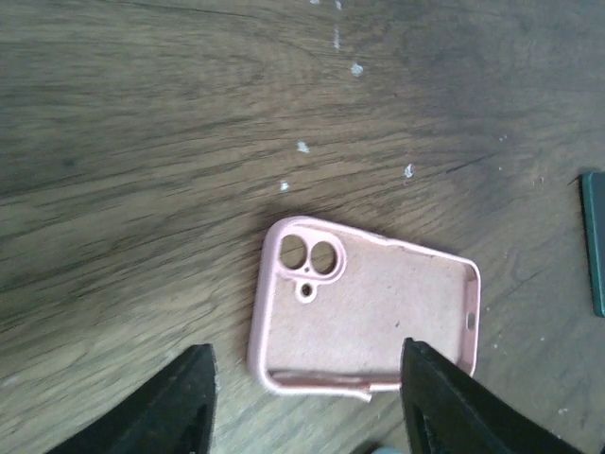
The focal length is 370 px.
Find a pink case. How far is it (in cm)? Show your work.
Location: (331, 340)
Endpoints: (356, 397), (379, 236)
Size in pixels = √((379 - 356)² + (397 - 236)²) = 163 px
True size ≈ 8.0 cm
Distance from the camera = focal length × true size / size in pixels = 370 × 8.0 / 163 = 18.2 cm
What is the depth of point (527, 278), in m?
0.29
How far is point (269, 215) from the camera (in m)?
0.17
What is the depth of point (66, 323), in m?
0.12
